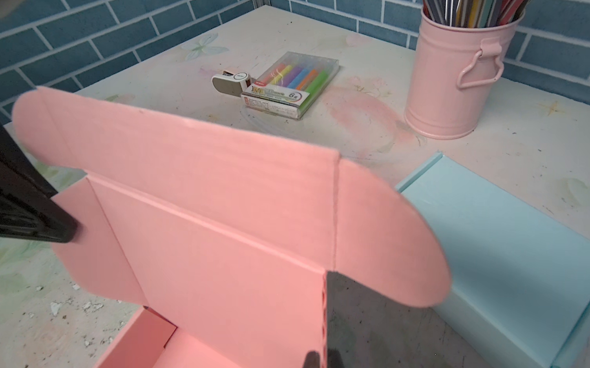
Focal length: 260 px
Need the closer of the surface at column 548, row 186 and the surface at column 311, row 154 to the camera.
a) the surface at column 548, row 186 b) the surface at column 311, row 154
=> b) the surface at column 311, row 154
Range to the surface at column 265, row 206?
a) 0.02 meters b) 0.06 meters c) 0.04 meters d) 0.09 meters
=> d) 0.09 meters
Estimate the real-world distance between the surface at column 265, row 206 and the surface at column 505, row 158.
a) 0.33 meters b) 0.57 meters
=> a) 0.33 meters
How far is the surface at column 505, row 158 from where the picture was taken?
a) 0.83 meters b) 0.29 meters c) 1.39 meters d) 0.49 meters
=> b) 0.29 meters
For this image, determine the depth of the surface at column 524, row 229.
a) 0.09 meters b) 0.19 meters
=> b) 0.19 meters
